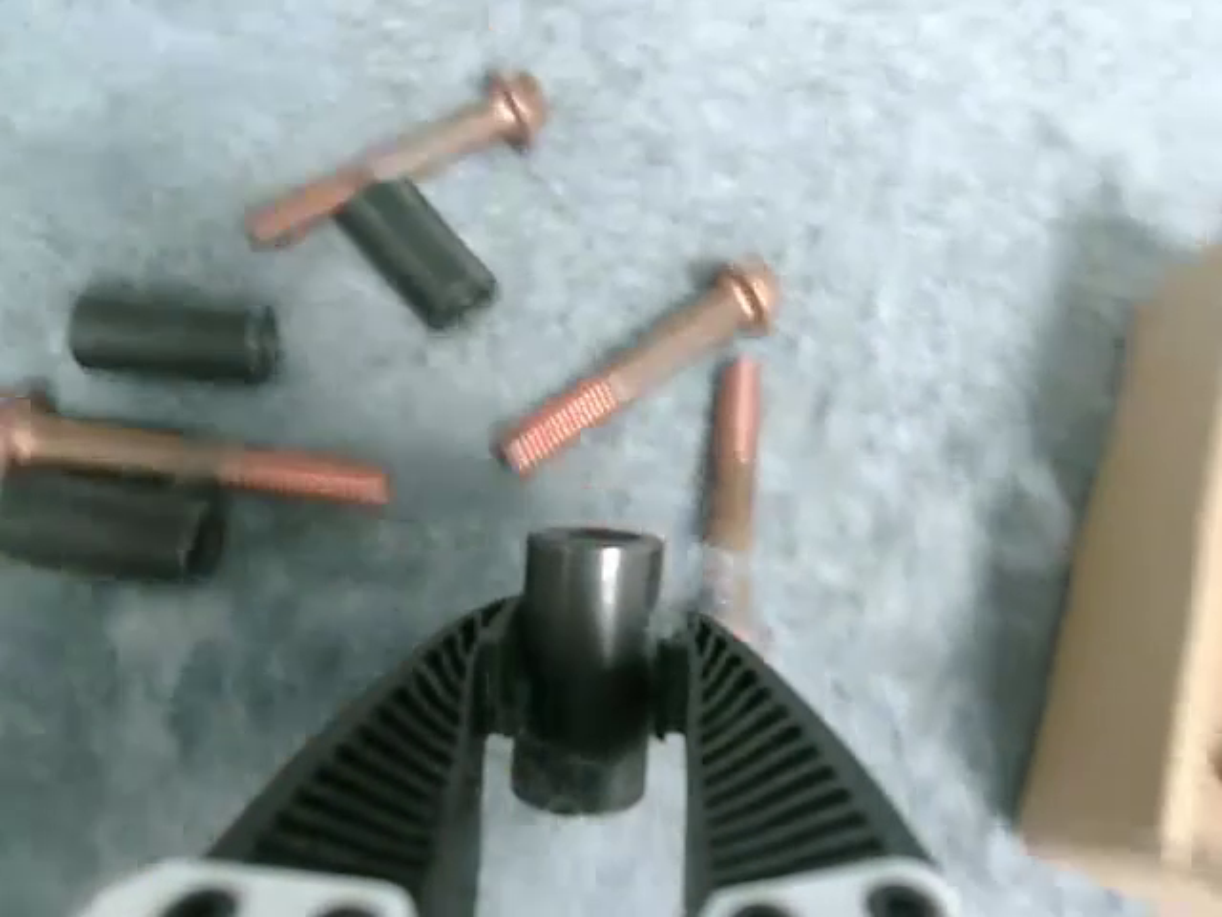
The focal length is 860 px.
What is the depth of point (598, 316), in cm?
19.7
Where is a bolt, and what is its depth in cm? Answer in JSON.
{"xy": [638, 365], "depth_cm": 18.4}
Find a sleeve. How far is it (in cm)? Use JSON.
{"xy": [590, 574], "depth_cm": 10.6}
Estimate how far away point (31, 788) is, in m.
0.143
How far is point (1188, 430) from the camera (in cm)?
17.8
